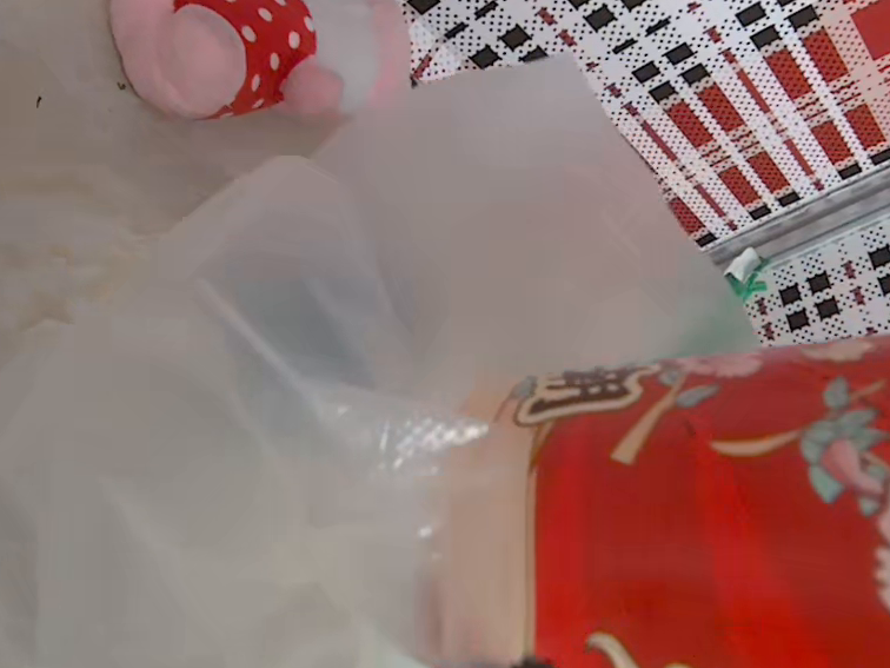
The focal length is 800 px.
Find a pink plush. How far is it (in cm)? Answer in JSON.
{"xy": [233, 45], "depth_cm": 37.7}
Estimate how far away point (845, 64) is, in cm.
72.2
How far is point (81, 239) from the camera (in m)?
0.36
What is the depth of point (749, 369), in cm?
13.5
